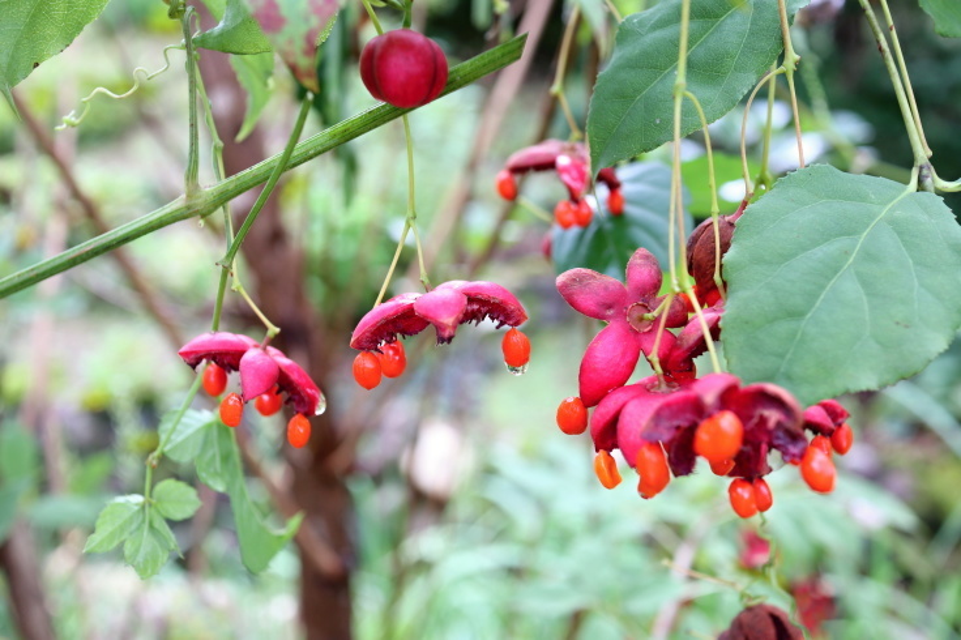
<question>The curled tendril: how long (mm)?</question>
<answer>25 millimeters or so.</answer>
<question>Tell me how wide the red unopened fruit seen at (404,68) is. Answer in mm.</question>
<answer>Maybe 12 millimeters.</answer>
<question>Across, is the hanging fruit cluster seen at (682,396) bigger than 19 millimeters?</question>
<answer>Yes.</answer>
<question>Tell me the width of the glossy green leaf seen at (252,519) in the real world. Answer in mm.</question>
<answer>Roughly 10 millimeters.</answer>
